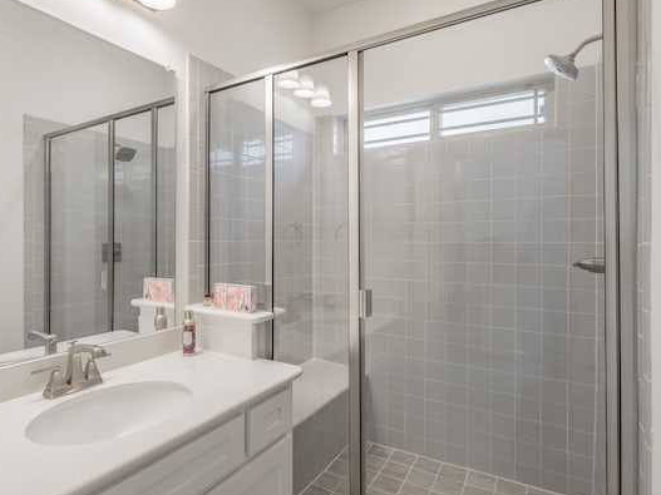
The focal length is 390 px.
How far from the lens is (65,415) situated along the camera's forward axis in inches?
42.2

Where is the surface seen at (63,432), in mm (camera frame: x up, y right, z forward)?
(-531, -764, 1049)

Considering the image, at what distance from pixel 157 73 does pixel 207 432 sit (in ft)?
4.52

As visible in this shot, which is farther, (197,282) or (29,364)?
(197,282)

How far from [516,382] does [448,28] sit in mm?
1415

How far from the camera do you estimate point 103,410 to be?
3.80ft

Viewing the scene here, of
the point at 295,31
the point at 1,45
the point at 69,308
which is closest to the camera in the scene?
the point at 1,45

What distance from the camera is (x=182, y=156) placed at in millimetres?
1675

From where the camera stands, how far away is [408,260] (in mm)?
1680

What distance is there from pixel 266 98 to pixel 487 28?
2.89ft

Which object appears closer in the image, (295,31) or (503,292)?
(503,292)

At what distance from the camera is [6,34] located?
3.51 ft

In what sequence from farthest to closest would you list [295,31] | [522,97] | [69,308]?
[295,31] > [522,97] > [69,308]

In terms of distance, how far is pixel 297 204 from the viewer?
1.64 metres

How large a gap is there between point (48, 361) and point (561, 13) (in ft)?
6.31

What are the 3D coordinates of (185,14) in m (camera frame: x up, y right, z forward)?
(1.02, -0.64, 1.65)

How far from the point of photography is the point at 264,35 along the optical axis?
215cm

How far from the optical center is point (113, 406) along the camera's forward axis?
46.5 inches

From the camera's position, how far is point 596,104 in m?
1.20

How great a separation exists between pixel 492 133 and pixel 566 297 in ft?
2.28

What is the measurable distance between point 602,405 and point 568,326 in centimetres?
38

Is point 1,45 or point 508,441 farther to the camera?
point 508,441

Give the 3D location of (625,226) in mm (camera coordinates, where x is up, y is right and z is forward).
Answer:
(56, 767, 1069)
